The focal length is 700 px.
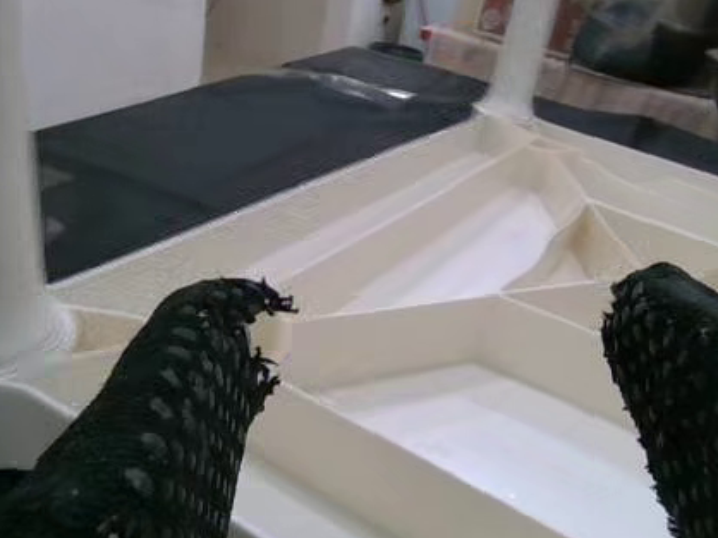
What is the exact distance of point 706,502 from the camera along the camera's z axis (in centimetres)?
7.5

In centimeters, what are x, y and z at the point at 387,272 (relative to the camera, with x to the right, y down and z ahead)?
(1.4, 0.2, 32.8)

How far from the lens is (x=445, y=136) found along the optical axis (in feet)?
1.61

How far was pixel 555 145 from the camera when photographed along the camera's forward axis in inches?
20.75

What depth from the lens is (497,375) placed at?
278mm

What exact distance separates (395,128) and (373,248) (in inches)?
11.74

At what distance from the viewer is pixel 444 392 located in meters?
0.26

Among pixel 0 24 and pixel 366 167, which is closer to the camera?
pixel 0 24

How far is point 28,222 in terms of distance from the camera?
0.19 meters

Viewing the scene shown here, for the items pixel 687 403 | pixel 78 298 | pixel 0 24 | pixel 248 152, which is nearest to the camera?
pixel 687 403

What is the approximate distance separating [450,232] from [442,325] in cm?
12.7

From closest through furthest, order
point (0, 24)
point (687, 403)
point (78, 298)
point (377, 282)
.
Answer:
point (687, 403)
point (0, 24)
point (78, 298)
point (377, 282)

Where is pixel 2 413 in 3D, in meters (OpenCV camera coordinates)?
(-0.096, 0.039, 0.189)

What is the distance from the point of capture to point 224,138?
0.52 m

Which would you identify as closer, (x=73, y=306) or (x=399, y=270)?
(x=73, y=306)

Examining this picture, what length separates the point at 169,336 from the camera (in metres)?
0.08

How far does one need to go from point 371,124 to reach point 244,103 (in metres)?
0.11

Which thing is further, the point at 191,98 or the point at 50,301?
the point at 191,98

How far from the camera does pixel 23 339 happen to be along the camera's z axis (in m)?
0.19

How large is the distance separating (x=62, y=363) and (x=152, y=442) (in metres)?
0.15

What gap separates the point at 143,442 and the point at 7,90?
0.14m

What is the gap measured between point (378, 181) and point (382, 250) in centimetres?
8.3

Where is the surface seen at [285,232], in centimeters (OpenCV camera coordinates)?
(-3.3, -1.6, 31.7)
